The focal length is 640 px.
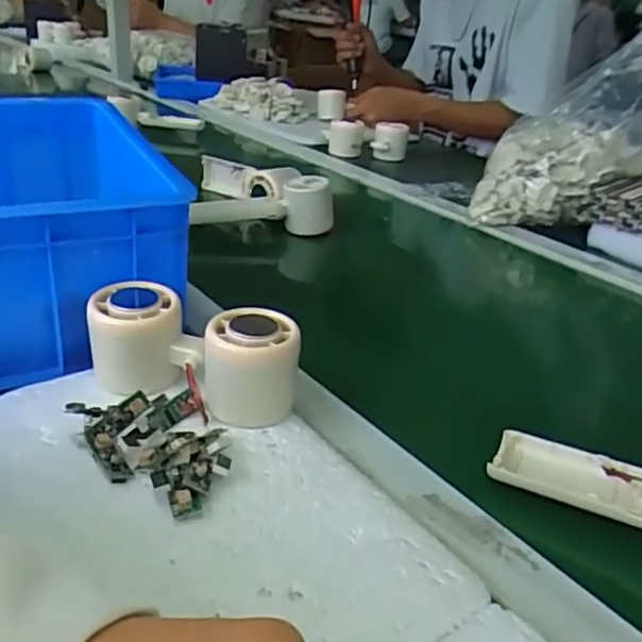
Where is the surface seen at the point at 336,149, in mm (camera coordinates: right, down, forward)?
(26, -285, 1068)

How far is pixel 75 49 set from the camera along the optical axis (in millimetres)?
1789

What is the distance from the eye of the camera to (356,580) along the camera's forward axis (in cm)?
29.1

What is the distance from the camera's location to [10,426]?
0.373 m

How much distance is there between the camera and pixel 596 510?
0.346m

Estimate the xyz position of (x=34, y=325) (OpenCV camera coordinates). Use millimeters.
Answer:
(-187, 3, 419)

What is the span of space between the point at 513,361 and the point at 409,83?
24.15 inches

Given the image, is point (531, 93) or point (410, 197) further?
point (531, 93)

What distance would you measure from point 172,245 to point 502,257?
0.511 meters

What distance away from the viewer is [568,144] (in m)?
0.772

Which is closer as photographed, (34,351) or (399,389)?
(34,351)

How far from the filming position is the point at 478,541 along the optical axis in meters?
0.335

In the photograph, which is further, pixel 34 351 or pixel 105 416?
pixel 34 351

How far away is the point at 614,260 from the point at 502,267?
0.149 m

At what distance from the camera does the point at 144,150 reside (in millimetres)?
478

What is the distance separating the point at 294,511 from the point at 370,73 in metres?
1.092

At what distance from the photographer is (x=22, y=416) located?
38.1 cm

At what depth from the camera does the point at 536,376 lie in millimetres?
1138

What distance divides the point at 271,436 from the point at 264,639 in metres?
0.188

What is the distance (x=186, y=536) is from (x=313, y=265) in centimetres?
47.5

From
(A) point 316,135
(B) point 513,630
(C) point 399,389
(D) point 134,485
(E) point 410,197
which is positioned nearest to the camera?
(B) point 513,630

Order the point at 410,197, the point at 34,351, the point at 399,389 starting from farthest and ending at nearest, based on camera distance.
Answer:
the point at 399,389 → the point at 410,197 → the point at 34,351

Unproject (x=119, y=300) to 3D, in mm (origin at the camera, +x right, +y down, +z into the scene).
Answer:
(-125, -13, 398)
